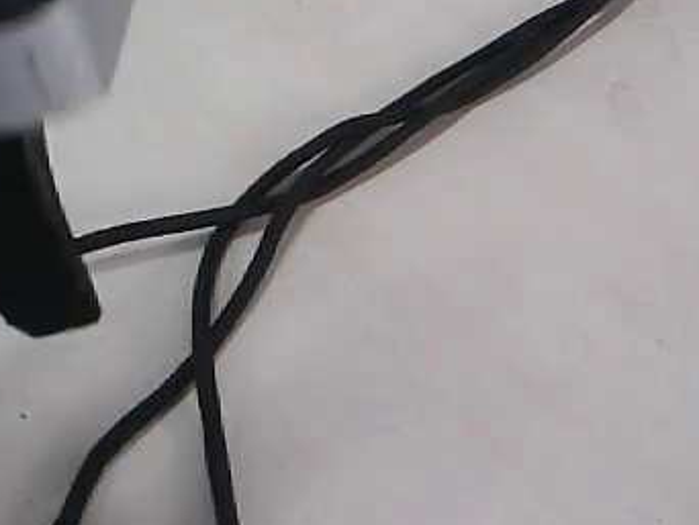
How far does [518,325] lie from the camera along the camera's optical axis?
0.370m

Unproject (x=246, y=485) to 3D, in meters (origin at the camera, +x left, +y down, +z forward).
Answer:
(0.033, 0.070, 0.326)

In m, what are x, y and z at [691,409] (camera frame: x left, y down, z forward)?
(-0.119, 0.051, 0.354)

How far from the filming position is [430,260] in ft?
1.263

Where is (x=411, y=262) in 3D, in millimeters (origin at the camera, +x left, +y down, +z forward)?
(-24, 0, 384)

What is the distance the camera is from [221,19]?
46.2 centimetres

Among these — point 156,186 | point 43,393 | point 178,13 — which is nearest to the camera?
point 43,393

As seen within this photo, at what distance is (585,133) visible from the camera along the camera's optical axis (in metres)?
0.434

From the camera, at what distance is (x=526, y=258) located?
0.389m

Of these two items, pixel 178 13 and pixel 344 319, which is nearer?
pixel 344 319

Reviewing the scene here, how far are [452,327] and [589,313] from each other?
0.172 ft

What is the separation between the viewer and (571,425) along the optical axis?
34.6 cm

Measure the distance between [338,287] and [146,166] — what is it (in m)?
0.096

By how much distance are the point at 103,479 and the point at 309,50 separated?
218mm

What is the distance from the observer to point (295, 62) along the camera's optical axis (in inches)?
17.64

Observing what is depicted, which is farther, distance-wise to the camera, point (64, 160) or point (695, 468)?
point (64, 160)

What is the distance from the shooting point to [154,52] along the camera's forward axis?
445 mm

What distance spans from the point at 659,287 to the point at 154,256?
191mm

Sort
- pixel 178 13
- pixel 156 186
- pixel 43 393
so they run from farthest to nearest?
pixel 178 13 > pixel 156 186 > pixel 43 393

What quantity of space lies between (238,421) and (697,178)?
220 millimetres

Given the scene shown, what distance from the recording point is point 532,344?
14.39 inches

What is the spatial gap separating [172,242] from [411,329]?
0.096 metres

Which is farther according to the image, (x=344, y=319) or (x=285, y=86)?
(x=285, y=86)
